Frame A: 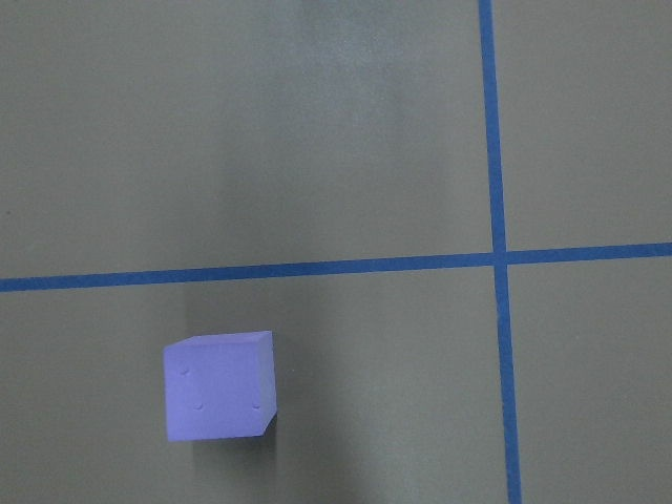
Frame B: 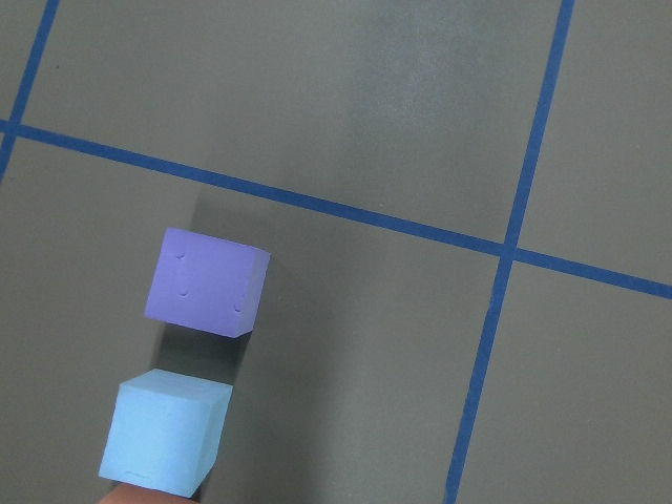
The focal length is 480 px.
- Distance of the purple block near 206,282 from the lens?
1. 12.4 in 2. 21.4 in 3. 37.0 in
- 1.
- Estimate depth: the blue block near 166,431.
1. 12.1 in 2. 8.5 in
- 1.
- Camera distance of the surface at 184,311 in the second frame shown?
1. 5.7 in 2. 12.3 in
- 2.
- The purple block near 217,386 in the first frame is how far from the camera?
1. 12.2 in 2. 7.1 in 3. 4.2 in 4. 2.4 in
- 1.
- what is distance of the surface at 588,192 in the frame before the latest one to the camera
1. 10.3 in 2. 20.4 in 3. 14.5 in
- 3.
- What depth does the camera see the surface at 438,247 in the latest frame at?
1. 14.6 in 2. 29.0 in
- 1.
